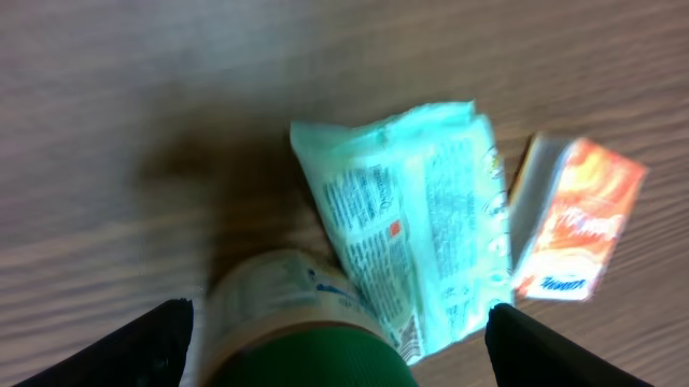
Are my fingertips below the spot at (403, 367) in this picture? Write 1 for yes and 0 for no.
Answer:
0
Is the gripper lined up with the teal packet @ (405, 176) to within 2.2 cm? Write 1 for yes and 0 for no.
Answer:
0
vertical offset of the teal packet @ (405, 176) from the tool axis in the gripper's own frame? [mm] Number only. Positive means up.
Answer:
23
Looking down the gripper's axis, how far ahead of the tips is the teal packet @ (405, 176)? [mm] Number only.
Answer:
48
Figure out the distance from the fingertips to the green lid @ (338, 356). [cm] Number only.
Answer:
1.0
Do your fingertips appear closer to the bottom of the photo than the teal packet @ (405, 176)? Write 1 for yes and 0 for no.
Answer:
1
